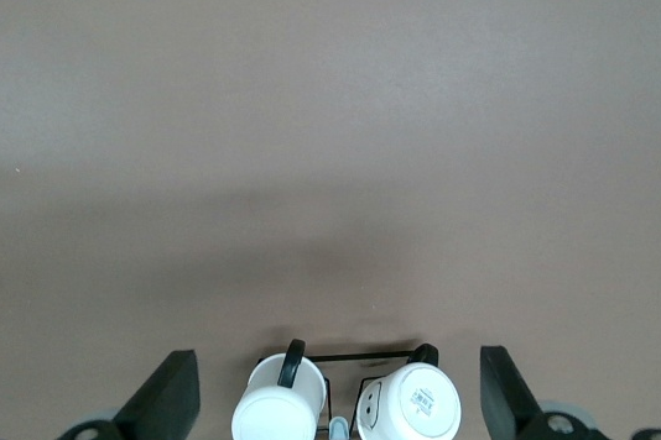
To touch the cup located at (279, 408), the robot must shift its gripper eight centimetres left, twenty-one centimetres down and thirty centimetres forward.
